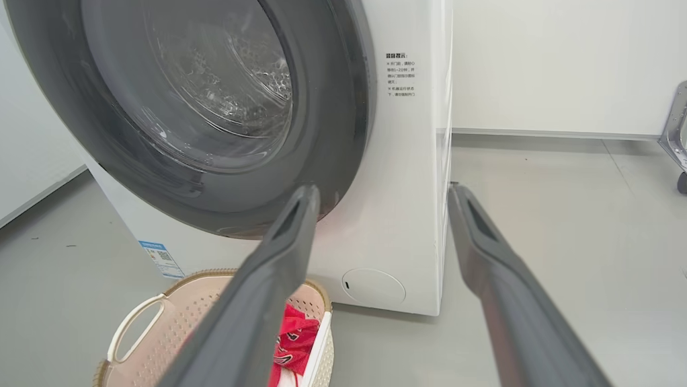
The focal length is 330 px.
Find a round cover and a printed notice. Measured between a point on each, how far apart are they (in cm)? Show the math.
Round cover: pixel (373, 287), depth ≈ 53.3 cm
Printed notice: pixel (401, 75), depth ≈ 32.6 cm
Gap across the image ≈ 27.2 cm
Depth gap = 53.3 − 32.6 = 20.7 cm
Distance = √(gap across the image² + depth gap²) = √(27.2² + 20.7²) = 34.2 cm
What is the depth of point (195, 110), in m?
0.471
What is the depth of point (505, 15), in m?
0.773
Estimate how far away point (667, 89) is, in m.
0.766
